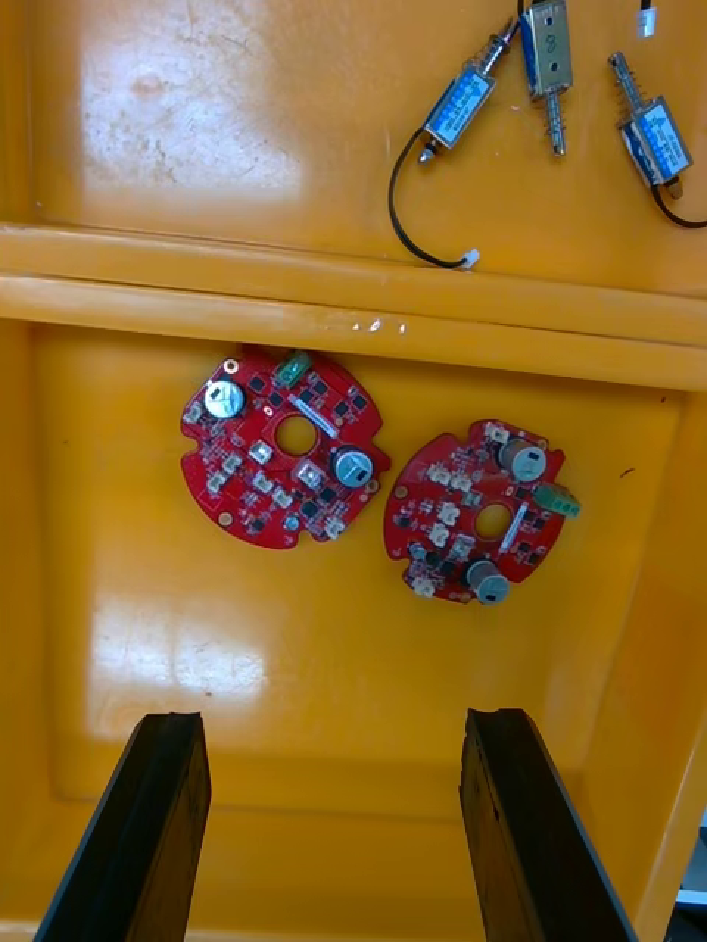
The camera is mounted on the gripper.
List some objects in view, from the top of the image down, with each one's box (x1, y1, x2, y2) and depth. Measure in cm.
1. small metal solenoid: [520, 0, 573, 156], 21.5 cm
2. small metal solenoid: [418, 19, 516, 163], 22.0 cm
3. small metal solenoid: [608, 52, 692, 199], 22.5 cm
4. red circuit board: [181, 347, 390, 549], 26.3 cm
5. red circuit board: [384, 419, 564, 603], 26.6 cm

